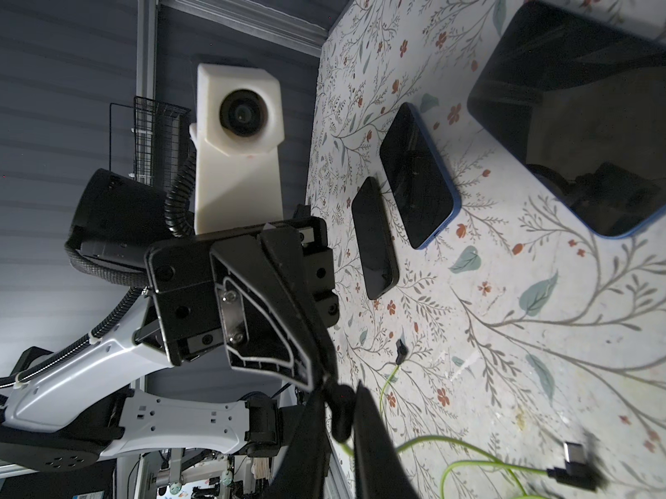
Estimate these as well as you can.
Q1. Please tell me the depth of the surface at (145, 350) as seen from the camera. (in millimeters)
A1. 267mm

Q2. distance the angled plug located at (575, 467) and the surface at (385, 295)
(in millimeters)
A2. 213mm

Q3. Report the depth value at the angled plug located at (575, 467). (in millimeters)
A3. 146mm

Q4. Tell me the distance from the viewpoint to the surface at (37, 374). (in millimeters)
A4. 292mm

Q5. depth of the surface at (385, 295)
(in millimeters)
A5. 341mm

